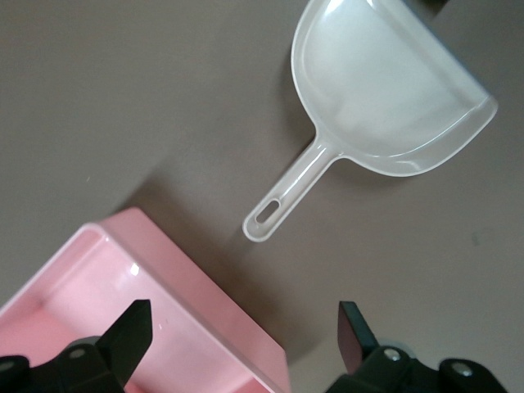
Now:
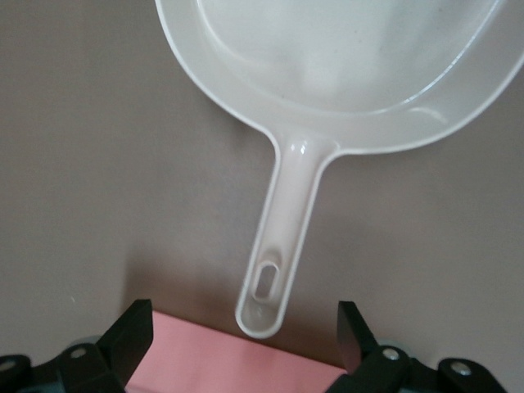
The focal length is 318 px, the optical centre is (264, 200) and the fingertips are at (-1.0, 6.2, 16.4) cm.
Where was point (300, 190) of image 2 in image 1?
[313, 169]
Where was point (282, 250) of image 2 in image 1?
[285, 199]
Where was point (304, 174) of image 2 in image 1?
[320, 161]
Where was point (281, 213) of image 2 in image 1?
[296, 177]
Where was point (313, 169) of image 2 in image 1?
[327, 160]
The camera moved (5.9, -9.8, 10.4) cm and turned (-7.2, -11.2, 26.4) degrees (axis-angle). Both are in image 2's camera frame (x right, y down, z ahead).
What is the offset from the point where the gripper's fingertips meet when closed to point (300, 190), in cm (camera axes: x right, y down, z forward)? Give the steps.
Same point in image 1: (313, 169)
Lens distortion: small
Corrected for the turn = (313, 169) rotated by (7.2, 11.2, -26.4) degrees = (349, 92)
Parallax in y = 92 - 190 = -98 px
Pixels from centre = 92 - 200 = -108 px
Depth = (focal length · move down - pixels from centre · move ahead) / parallax = (318 · (-9.8) - (-108) · 10.4) / (-98) = (-3116.4 - (-1123.2)) / (-98) = -1993.2 / (-98) = 20.3 cm
Right of the camera = (x - centre x) · depth / focal length = (300 - 264) · 20.3 / 318 = 2.3 cm
Down from the camera = (y - centre y) · depth / focal length = (190 - 200) · 20.3 / 318 = -0.6 cm
Offset = (right, down, depth) - fingertips = (2.3, -0.6, 20.3) - (-1.0, 6.2, 16.4) = (3.3, -6.8, 3.9) cm
Is that point where the fingertips would close? no
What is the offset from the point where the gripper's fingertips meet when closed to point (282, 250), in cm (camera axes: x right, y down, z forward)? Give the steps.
Same point in image 1: (285, 199)
Lens distortion: small
Corrected for the turn = (285, 199) rotated by (7.2, 11.2, -26.4) degrees = (335, 135)
Parallax in y = 135 - 250 = -115 px
Pixels from centre = 135 - 200 = -65 px
Depth = (focal length · move down - pixels from centre · move ahead) / parallax = (318 · (-9.8) - (-65) · 10.4) / (-115) = (-3116.4 - (-676)) / (-115) = -2440.4 / (-115) = 21.2 cm
Right of the camera = (x - centre x) · depth / focal length = (282 - 264) · 21.2 / 318 = 1.2 cm
Down from the camera = (y - centre y) · depth / focal length = (250 - 200) · 21.2 / 318 = 3.3 cm
Offset = (right, down, depth) - fingertips = (1.2, 3.3, 21.2) - (-1.0, 6.2, 16.4) = (2.2, -2.9, 4.8) cm
Is that point where the fingertips would close? no
